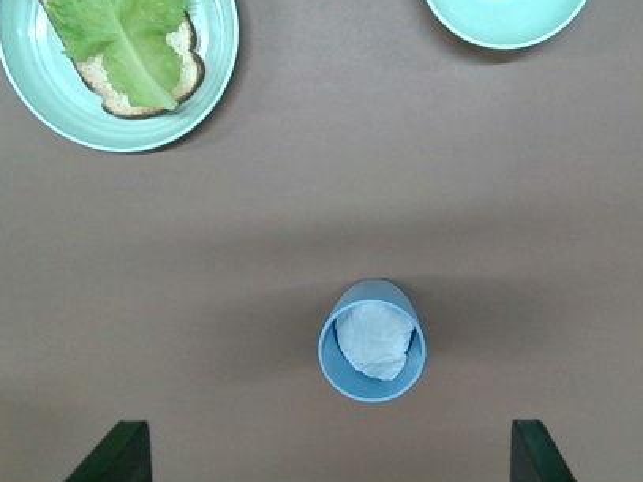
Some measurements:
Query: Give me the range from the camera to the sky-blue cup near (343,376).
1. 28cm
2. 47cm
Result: 2. 47cm
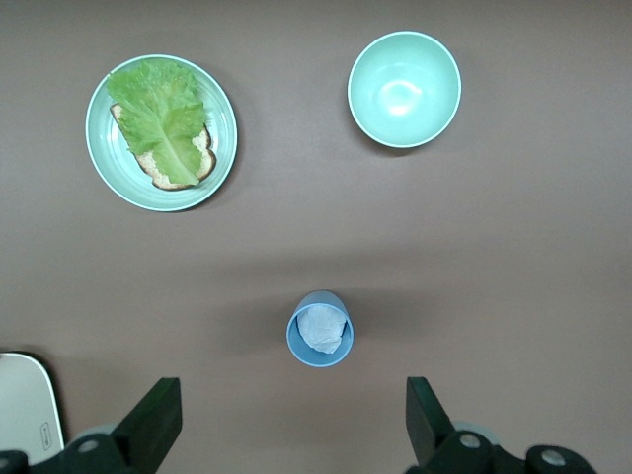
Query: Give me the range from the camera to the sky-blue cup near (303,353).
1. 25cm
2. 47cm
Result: 2. 47cm
